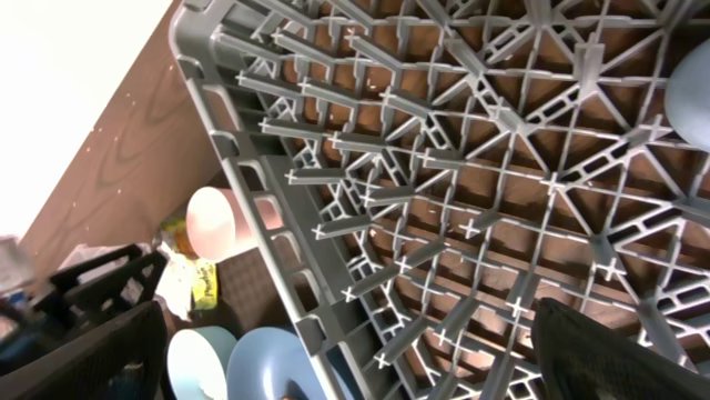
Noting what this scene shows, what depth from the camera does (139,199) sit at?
0.593 meters

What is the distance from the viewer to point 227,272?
481 millimetres

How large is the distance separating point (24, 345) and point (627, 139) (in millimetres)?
459

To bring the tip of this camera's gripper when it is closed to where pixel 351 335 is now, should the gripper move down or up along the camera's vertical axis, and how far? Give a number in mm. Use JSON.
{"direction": "down", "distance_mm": 88}

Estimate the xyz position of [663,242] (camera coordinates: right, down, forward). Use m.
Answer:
(0.206, 0.029, 0.235)

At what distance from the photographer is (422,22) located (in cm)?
30.8

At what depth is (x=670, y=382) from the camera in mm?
61

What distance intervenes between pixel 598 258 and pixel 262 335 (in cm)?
32.7

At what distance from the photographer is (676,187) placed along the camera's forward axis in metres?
0.225

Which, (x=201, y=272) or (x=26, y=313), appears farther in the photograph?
(x=201, y=272)

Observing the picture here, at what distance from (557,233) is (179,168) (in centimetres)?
49.3

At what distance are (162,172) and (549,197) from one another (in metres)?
0.528

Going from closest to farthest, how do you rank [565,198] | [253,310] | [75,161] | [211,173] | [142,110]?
[565,198]
[253,310]
[211,173]
[142,110]
[75,161]

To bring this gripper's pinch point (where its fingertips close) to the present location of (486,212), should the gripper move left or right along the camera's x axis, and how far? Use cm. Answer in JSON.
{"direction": "right", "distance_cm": 10.1}

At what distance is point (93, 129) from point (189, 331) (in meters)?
0.454

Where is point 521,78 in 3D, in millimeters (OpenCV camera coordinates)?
(129, -91, 272)

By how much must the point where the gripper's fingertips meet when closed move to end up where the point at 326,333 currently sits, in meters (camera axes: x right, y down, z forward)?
(-0.021, 0.080, 0.209)

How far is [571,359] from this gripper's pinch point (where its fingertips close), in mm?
53

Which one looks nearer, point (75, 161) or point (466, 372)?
point (466, 372)

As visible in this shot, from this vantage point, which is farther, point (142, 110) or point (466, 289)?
point (142, 110)

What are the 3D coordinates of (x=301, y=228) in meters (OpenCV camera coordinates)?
(-0.048, 0.029, 0.346)

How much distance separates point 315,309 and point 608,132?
258mm

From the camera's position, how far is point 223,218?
1.173 ft

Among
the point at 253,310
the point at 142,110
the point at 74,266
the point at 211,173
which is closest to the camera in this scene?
the point at 74,266

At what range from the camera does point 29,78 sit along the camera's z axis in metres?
0.527

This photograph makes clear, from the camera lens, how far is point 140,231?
0.598 metres

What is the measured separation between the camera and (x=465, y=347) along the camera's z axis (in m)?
0.299
